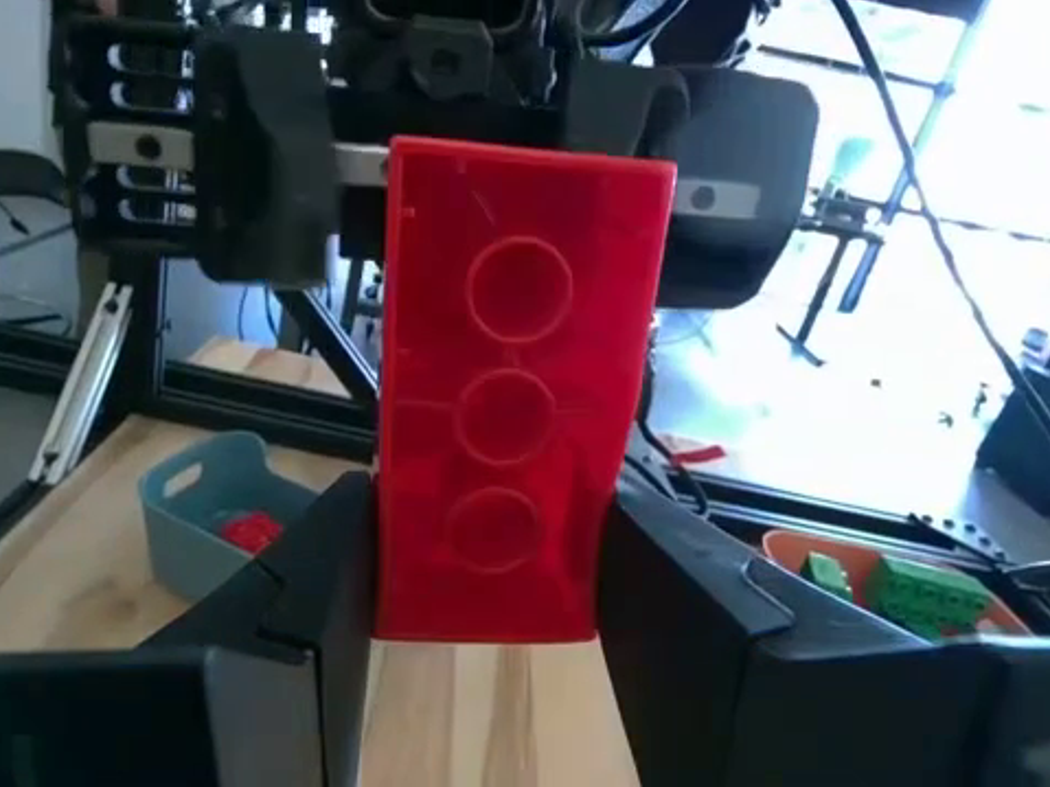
width check, the red block at 527,229 vs 2cm: is it wider
(yes/no)
yes
If I'm looking through this camera, how far away is the red block at 527,229? Answer in cm. Tell me briefly.
Approximately 8.3cm.
Report the longest visible dimension of the red block at 527,229. Answer in cm. Tell me briefly.
Probably 6.3cm.
